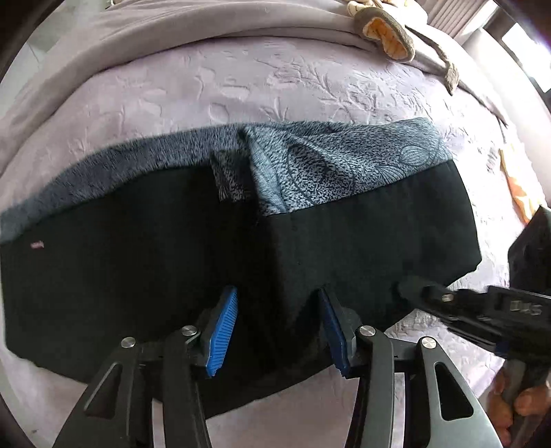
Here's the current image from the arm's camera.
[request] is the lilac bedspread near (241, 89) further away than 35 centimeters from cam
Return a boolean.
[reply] false
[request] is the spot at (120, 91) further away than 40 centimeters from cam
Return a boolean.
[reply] false
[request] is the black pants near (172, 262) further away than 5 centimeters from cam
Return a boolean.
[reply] true
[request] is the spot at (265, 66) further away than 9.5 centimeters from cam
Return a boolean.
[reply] true
